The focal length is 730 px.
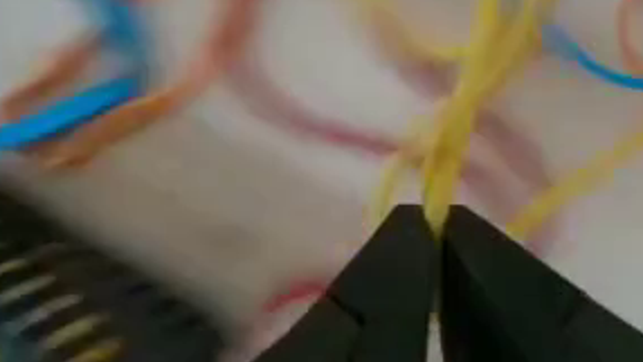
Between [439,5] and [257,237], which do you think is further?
[257,237]

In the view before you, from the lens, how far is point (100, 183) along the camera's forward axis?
0.175 meters

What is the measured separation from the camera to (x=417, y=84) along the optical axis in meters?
0.140

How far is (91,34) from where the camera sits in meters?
0.162

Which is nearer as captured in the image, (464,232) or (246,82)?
(464,232)

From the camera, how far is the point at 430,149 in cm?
14.4

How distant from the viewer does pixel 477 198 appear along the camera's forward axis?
0.473 feet

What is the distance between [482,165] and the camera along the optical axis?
0.463ft

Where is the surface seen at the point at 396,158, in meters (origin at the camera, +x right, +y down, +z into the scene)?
(0.015, -0.005, 0.147)

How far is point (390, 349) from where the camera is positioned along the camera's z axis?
0.065 meters

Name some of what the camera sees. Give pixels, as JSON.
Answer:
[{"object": "yellow rubber band", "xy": [493, 39]}]

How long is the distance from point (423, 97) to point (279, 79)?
30 mm

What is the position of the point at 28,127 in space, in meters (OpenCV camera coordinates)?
(-0.068, -0.013, 0.173)

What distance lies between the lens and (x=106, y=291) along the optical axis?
164 millimetres

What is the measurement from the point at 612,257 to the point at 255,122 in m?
0.077

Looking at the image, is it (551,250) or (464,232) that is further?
(551,250)

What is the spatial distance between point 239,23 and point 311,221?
0.045m
